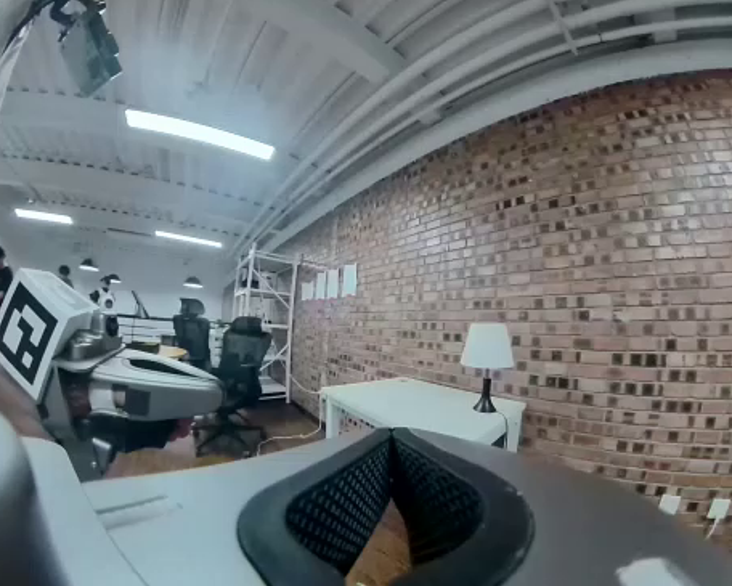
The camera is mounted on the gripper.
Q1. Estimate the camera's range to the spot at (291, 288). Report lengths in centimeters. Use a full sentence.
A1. The camera is separated from the spot at (291, 288) by 315.0 centimeters.

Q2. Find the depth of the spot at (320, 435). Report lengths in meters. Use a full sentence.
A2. The spot at (320, 435) sits 2.074 meters from the camera.

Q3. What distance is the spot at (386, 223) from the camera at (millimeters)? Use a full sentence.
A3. Looking through the camera, the spot at (386, 223) is about 1919 millimeters away.

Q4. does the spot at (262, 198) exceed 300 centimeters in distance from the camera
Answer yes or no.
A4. yes

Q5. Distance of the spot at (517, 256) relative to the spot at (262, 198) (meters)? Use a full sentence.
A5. Measured point to point, the spot at (262, 198) and the spot at (517, 256) are 3.800 meters apart.

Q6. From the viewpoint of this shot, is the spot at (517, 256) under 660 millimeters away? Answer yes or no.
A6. no

